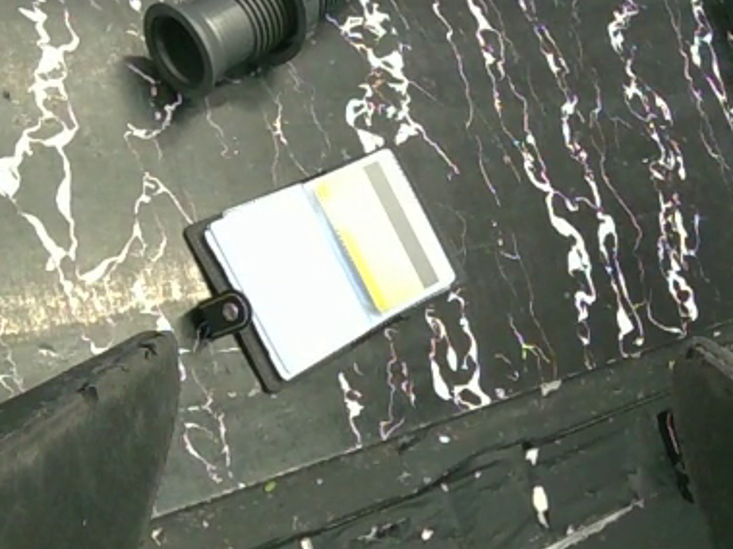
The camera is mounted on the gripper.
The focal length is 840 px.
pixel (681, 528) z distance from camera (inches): 23.5
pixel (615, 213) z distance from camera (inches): 25.5
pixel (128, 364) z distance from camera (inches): 5.1
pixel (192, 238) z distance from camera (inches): 18.6
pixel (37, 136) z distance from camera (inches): 17.6
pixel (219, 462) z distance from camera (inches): 17.7
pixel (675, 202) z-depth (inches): 27.1
